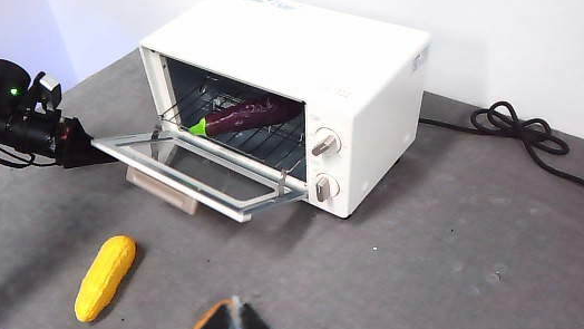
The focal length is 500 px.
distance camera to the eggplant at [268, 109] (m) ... 0.685
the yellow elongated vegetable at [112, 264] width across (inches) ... 1.7
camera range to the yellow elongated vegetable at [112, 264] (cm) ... 67.0
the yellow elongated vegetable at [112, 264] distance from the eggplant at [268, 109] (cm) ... 29.7
